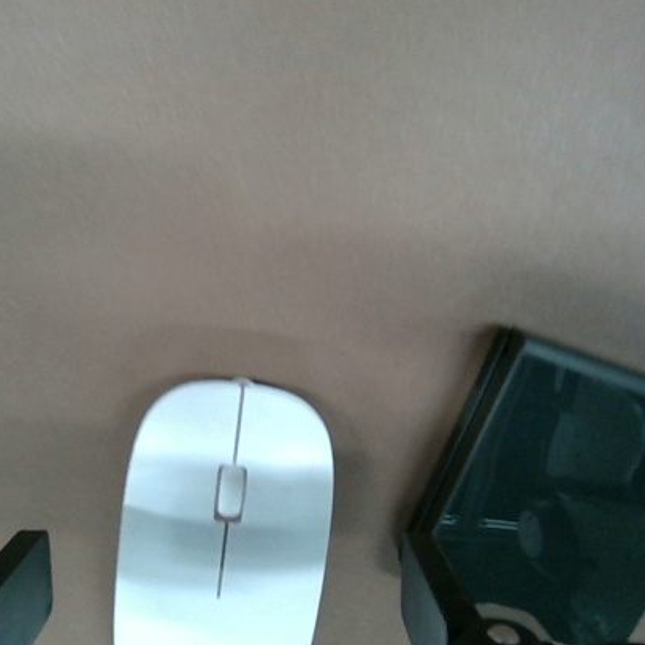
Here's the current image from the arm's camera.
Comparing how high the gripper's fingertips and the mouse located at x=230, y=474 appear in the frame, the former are lower.
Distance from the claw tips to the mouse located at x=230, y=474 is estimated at 1 inch.
